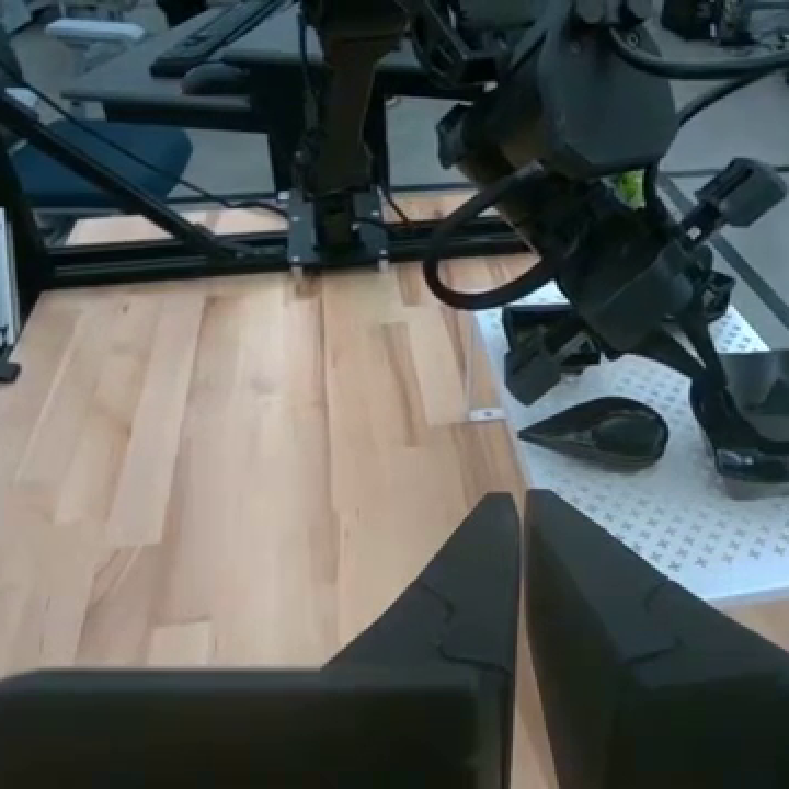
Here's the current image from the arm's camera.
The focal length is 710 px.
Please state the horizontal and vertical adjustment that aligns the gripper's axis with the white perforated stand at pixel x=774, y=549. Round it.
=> right 0.17 m / down 0.17 m
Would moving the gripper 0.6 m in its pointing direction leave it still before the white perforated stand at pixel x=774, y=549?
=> no
